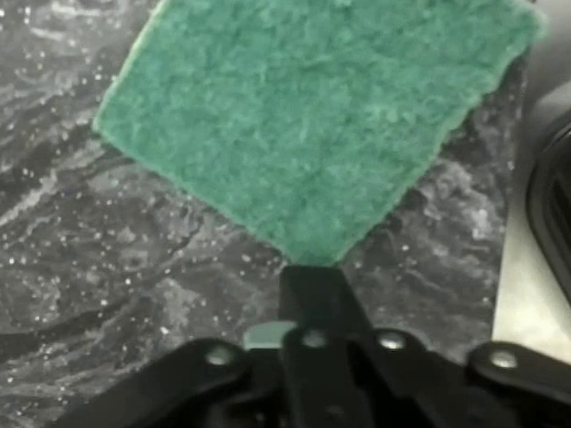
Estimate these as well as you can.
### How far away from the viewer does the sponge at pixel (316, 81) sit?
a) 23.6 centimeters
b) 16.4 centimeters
b)

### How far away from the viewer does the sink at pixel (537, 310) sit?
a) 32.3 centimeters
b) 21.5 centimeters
a)

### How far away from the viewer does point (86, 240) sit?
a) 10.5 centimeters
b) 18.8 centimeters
b)

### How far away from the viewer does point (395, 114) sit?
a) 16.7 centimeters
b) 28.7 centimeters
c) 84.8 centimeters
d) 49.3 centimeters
a)

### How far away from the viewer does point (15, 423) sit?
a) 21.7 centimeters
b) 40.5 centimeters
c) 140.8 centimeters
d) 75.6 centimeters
a)

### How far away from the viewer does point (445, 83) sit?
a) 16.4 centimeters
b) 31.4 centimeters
a)

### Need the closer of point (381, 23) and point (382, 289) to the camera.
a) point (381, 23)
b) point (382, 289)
a)

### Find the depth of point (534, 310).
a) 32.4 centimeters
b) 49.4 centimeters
a)

